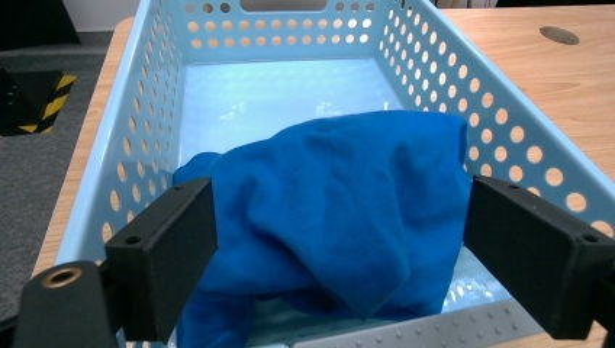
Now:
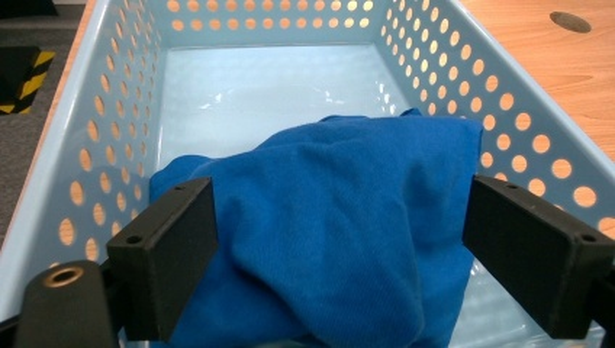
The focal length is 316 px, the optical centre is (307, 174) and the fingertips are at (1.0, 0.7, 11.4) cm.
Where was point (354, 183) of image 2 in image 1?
[349, 159]
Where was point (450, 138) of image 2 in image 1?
[433, 126]
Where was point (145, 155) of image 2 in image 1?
[170, 153]
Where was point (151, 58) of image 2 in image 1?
[174, 72]
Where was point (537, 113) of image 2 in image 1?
[513, 108]
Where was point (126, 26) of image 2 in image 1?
[156, 44]
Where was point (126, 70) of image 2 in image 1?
[156, 79]
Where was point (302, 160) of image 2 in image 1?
[306, 144]
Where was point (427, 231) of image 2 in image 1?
[415, 206]
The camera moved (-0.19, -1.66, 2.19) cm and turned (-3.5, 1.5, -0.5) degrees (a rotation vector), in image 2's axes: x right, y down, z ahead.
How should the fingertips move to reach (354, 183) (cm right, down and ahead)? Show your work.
In image 1: (349, 159)
Lens distortion: small
Without the rotation = (349, 159) rotated by (3.5, -1.5, 0.5) degrees = (341, 140)
Parallax in y = 140 - 183 = -43 px
Pixels from centre = 140 - 174 = -34 px
Depth = (focal length × move down - pixels from centre × move ahead) / parallax = (316 × (-1.66) - (-34) × 2.19) / (-43) = (-524.56 - (-74.46)) / (-43) = -450.1 / (-43) = 10.5 cm
Right of the camera = (x - centre x) × depth / focal length = (354 - 307) × 10.5 / 316 = 1.6 cm
Down from the camera = (y - centre y) × depth / focal length = (183 - 174) × 10.5 / 316 = 0.3 cm
Offset = (right, down, depth) - fingertips = (1.6, 0.3, 10.5) - (1.0, 0.7, 11.4) = (0.6, -0.4, -0.9) cm
If I closed now, would that point be between the fingertips? yes
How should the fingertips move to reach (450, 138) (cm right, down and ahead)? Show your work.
In image 1: (433, 126)
Lens distortion: small
Without the rotation = (433, 126) rotated by (3.5, -1.5, 0.5) degrees = (425, 108)
Parallax in y = 108 - 138 = -30 px
Pixels from centre = 108 - 174 = -66 px
Depth = (focal length × move down - pixels from centre × move ahead) / parallax = (316 × (-1.66) - (-66) × 2.19) / (-30) = (-524.56 - (-144.54)) / (-30) = -380.02 / (-30) = 12.7 cm
Right of the camera = (x - centre x) × depth / focal length = (450 - 307) × 12.7 / 316 = 5.7 cm
Down from the camera = (y - centre y) × depth / focal length = (138 - 174) × 12.7 / 316 = -1.4 cm
Offset = (right, down, depth) - fingertips = (5.7, -1.4, 12.7) - (1.0, 0.7, 11.4) = (4.7, -2.1, 1.3) cm
If I closed now, would that point be between the fingertips? no
